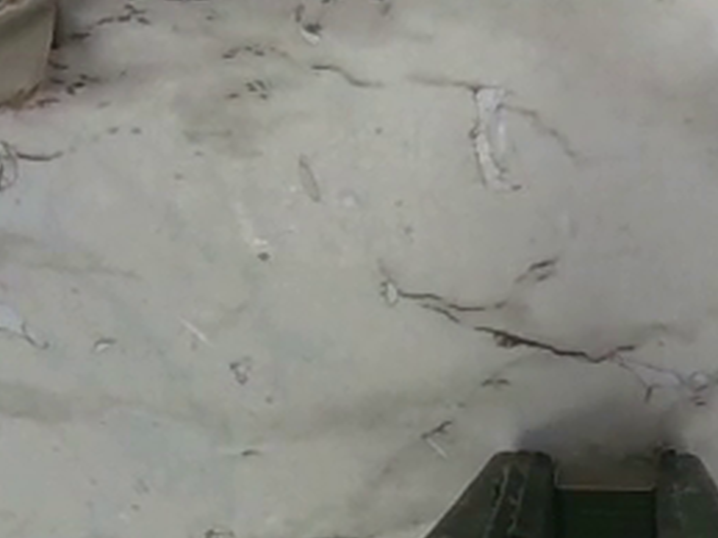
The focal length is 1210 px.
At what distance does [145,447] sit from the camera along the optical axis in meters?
0.163

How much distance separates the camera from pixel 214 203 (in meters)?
0.145

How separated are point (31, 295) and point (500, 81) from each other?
6.4 cm

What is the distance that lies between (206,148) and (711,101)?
0.185 feet

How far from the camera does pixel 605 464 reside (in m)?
0.147

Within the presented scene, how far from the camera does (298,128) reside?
0.454 feet

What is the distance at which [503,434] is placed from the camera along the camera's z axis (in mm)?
149

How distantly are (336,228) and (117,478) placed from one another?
4.9cm

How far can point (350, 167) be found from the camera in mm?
139

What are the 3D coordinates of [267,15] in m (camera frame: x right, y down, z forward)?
(-0.009, -0.027, 0.134)

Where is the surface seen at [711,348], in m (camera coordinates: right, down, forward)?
(0.041, 0.009, 0.136)

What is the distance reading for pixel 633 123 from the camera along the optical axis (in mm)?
128

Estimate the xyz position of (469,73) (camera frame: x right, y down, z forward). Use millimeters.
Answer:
(12, -21, 130)

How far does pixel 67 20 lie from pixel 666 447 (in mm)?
83

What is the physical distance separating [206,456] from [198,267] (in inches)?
1.05

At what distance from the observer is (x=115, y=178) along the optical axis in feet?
0.482

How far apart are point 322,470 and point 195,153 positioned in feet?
0.142

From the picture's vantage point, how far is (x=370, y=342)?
0.148 meters
